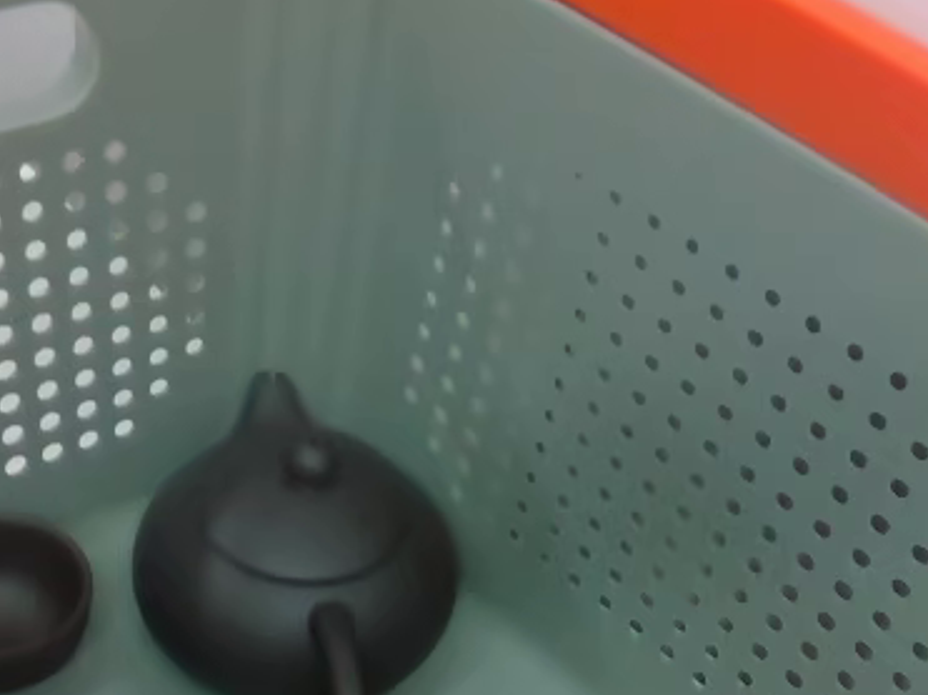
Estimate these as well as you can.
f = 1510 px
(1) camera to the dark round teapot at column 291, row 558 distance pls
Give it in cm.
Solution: 35.9 centimeters
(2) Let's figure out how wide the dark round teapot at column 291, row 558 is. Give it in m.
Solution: 0.078 meters
